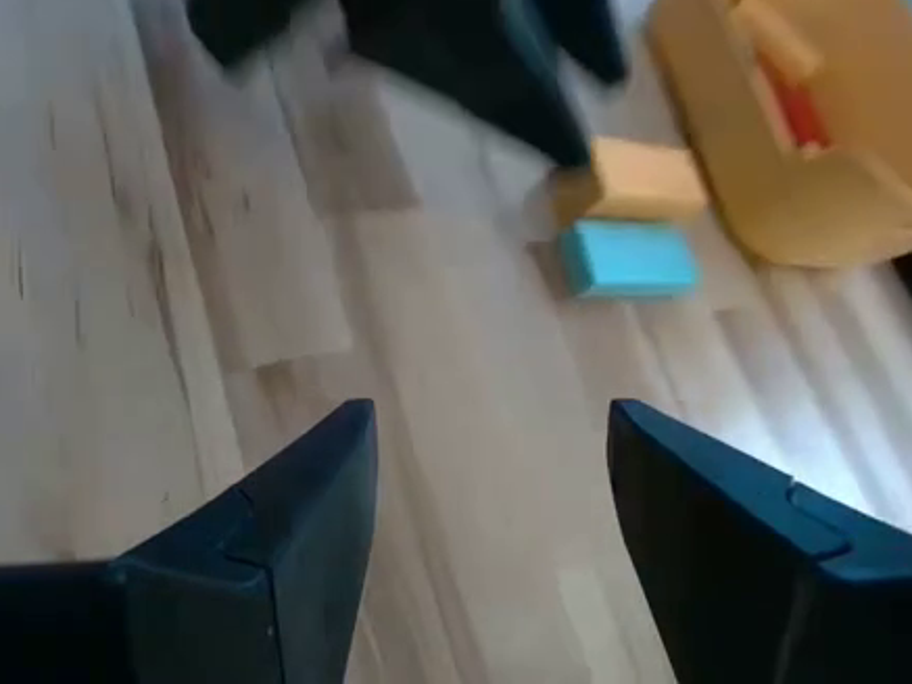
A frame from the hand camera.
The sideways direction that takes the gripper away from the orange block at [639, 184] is left.
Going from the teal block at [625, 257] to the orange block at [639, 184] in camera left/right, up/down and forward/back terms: 1 cm right, 3 cm up and 0 cm forward.
